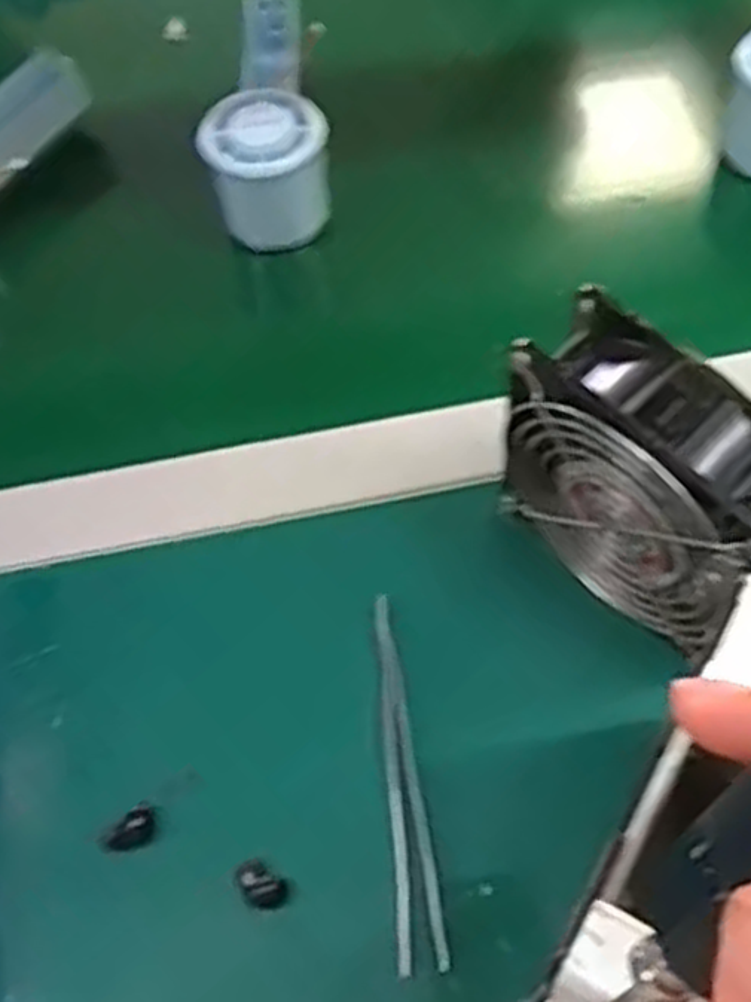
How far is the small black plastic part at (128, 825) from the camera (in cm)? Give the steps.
Edges: (103, 847), (157, 811)
Real size ~ 2.5 cm
Size in the image = sqrt((157 - 103)**2 + (847 - 811)**2) = 65 px
Focal length ~ 1130 px
Distance = focal length * real size / size in the image = 1130 * 2.5 / 65 = 43.5 cm
